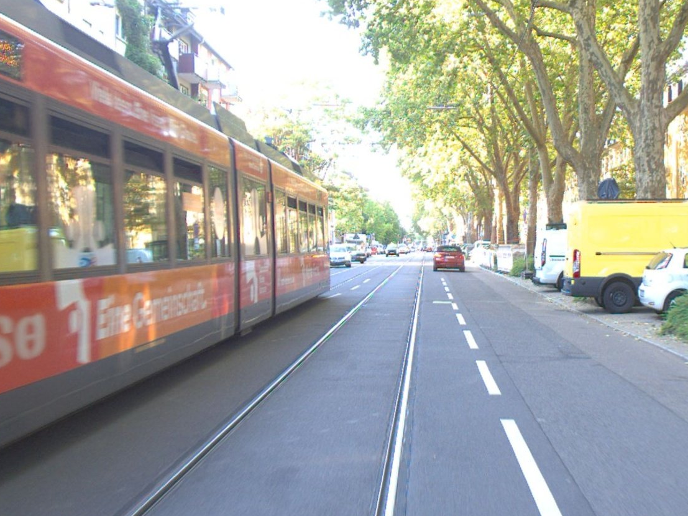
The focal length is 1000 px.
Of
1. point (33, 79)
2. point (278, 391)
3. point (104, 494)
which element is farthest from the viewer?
point (278, 391)

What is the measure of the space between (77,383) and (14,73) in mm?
2272

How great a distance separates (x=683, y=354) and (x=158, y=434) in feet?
27.7

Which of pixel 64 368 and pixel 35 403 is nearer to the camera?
pixel 35 403

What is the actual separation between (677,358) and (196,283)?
22.4 feet

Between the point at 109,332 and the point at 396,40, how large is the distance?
33.5 meters

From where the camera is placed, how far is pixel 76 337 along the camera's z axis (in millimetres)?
7798

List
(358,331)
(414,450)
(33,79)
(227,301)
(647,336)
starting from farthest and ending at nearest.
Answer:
(358,331) → (647,336) → (227,301) → (414,450) → (33,79)

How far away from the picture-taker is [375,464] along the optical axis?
731 cm

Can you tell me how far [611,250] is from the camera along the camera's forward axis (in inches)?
892

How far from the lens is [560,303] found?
2705 cm

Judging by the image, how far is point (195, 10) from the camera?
17357 mm

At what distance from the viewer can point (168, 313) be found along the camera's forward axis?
10475 millimetres

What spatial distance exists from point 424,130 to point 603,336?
4898 centimetres

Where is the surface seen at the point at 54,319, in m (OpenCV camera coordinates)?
(-2.01, 0.41, 7.28)

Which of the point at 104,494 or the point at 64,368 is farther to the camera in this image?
the point at 64,368

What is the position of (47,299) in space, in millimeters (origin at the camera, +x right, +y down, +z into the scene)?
(-2043, 271, 7219)

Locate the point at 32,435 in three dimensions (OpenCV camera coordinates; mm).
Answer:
(-2051, 1121, 6924)

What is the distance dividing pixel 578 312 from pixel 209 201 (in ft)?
42.8

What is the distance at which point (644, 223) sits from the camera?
74.1ft

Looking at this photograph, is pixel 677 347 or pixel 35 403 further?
pixel 677 347

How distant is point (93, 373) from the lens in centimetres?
818

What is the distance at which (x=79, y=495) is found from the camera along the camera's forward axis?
21.6 feet
